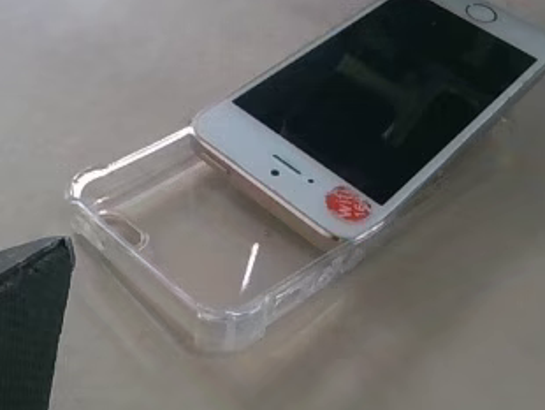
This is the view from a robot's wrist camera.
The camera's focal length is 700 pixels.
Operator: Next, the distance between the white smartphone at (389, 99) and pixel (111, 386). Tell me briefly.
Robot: It's about 11.0 centimeters.
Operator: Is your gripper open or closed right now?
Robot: Can't tell from this view
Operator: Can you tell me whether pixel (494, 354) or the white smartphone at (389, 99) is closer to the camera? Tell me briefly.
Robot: That's pixel (494, 354).
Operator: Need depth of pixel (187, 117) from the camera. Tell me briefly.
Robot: It's 20.8 centimeters away.
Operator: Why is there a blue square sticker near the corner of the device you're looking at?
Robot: The sticker is red and round, not a blue square.
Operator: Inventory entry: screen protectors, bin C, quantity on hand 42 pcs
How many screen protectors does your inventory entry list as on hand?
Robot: 42 pcs
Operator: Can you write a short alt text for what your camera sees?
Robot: A white smartphone lies partly inside a clear case on a plain greyish surface.
